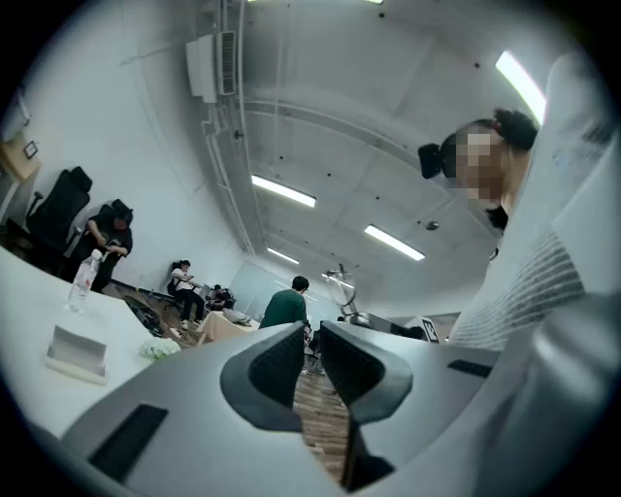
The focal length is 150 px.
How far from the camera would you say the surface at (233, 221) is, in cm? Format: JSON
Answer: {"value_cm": 397.4}
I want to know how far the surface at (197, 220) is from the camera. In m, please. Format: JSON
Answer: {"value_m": 2.876}
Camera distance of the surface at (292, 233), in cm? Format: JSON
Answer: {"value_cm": 513.4}
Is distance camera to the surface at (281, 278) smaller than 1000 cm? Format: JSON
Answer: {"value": true}
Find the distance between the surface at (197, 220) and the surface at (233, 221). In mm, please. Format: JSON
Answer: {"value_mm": 1162}
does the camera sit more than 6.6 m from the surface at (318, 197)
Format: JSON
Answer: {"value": false}
